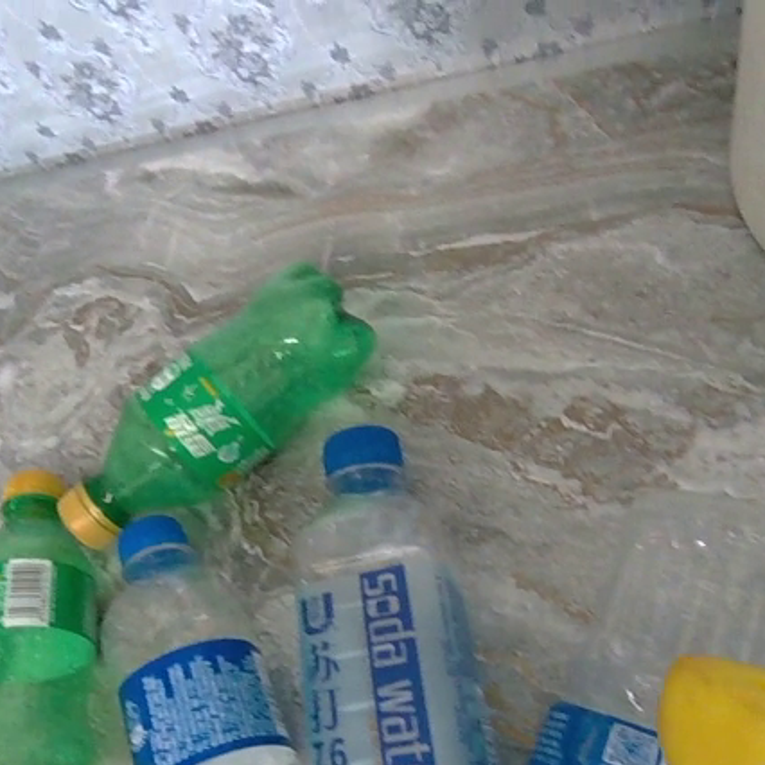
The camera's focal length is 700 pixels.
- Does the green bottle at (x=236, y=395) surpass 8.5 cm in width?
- no
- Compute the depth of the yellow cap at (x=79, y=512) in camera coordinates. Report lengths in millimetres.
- ~309 mm
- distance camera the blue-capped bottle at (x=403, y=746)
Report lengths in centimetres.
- ~21 cm
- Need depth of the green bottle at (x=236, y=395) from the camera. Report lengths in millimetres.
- ~294 mm
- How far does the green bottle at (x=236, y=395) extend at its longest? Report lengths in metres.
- ~0.15 m
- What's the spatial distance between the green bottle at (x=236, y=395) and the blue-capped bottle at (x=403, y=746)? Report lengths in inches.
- ~6 in
